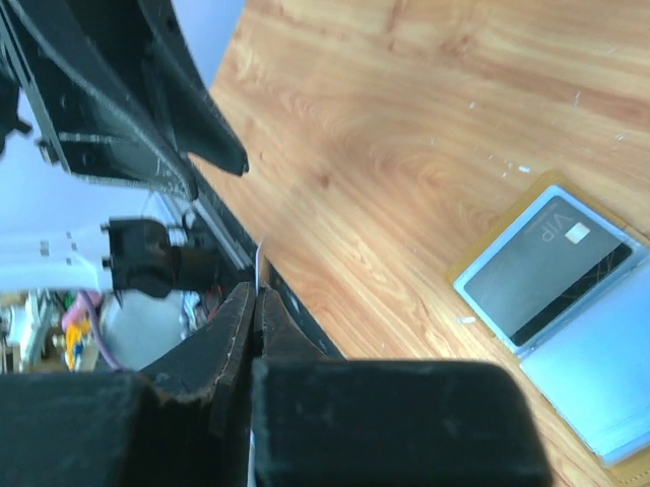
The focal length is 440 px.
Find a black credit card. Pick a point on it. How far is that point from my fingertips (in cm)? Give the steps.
Where the fingertips would meet: at (257, 294), depth ~ 14.9 cm
Black credit card: at (562, 254), depth ~ 26.4 cm
Forward = object depth - fingertip depth = 26.4 - 14.9 = 11.5 cm
Right of the fingertips ~ 18.1 cm
Down from the fingertips ~ -1.0 cm
Straight-line distance = sqrt(forward**2 + right**2 + down**2) = sqrt(11.5**2 + 18.1**2 + (-1.0)**2) = 21.5 cm
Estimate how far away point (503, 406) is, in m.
0.03
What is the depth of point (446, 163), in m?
0.35
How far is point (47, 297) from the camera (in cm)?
131.4
